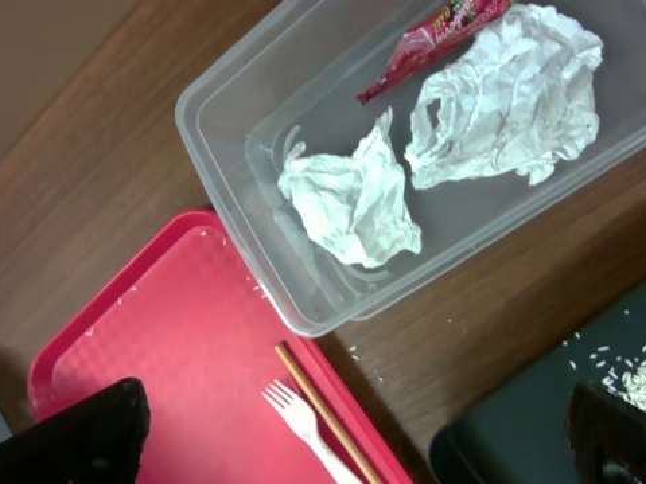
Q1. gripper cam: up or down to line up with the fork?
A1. down

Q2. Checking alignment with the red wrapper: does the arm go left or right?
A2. right

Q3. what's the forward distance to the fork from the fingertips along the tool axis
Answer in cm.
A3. 20.3

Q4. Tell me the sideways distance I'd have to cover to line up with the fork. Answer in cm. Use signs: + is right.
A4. -5.7

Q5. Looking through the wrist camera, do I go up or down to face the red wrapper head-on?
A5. up

